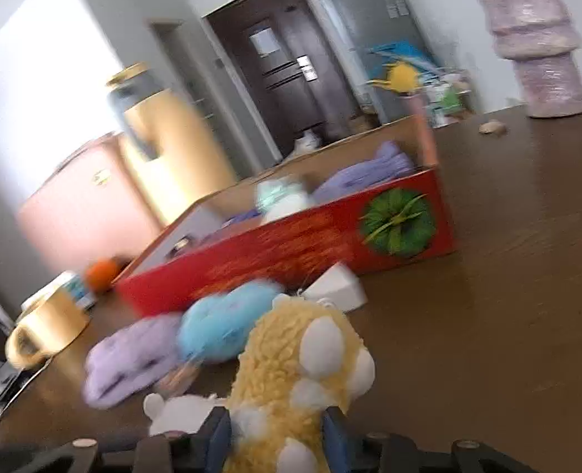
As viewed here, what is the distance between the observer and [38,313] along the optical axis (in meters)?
0.521

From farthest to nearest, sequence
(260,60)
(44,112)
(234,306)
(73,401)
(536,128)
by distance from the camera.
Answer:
(260,60), (44,112), (536,128), (73,401), (234,306)

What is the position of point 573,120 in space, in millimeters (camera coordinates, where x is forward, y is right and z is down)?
(464, 389, -183)

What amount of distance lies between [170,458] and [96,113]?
10.666ft

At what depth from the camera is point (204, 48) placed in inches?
170.46

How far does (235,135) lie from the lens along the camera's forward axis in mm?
4283

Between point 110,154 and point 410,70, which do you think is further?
point 410,70

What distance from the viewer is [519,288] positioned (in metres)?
0.235

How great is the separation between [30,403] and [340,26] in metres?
3.069

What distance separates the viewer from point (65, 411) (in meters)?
0.362

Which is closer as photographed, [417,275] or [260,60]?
[417,275]

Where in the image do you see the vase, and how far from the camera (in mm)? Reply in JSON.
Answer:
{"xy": [537, 30], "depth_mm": 439}

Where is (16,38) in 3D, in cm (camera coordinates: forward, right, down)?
(258.6, -218.0, -177.8)

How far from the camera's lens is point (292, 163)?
1.782ft

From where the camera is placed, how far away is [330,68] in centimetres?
450.4

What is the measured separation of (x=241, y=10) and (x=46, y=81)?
8.304 ft

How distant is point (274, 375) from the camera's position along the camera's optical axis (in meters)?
0.146

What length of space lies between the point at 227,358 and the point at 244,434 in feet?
0.582
